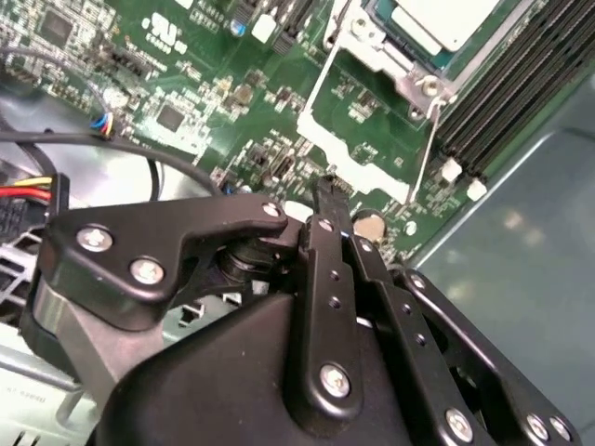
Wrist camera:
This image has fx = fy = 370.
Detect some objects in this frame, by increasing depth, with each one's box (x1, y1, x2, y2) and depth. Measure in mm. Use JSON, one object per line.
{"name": "black square chip", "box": [40, 9, 73, 47], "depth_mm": 158}
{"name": "black cable", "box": [0, 46, 110, 113], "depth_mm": 164}
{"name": "black cable", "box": [0, 113, 57, 177], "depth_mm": 165}
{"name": "green circuit board", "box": [0, 0, 519, 261], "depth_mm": 179}
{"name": "black square chip", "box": [156, 104, 184, 132], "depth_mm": 180}
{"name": "black memory slot", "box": [438, 0, 574, 145], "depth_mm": 182}
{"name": "black memory slot", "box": [451, 0, 595, 160], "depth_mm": 182}
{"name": "black cable", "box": [0, 132, 222, 195], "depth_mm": 183}
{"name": "black memory slot", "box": [475, 39, 595, 172], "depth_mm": 184}
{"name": "black cable", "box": [147, 159, 161, 202], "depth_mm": 200}

